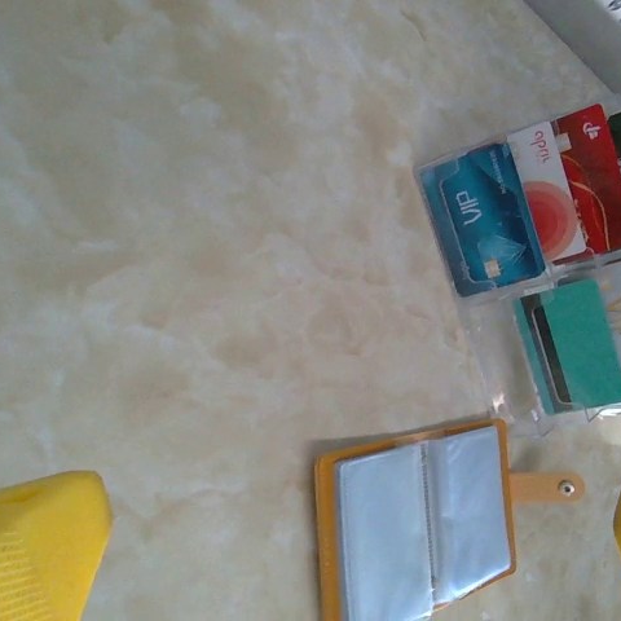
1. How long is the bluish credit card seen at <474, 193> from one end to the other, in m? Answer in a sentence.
The length of the bluish credit card seen at <474, 193> is about 0.088 m.
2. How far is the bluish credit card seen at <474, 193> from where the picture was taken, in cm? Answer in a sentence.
The distance from the camera to the bluish credit card seen at <474, 193> is 32.6 cm.
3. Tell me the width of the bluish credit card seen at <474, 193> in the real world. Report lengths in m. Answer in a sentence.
The bluish credit card seen at <474, 193> is roughly 0.060 m across.
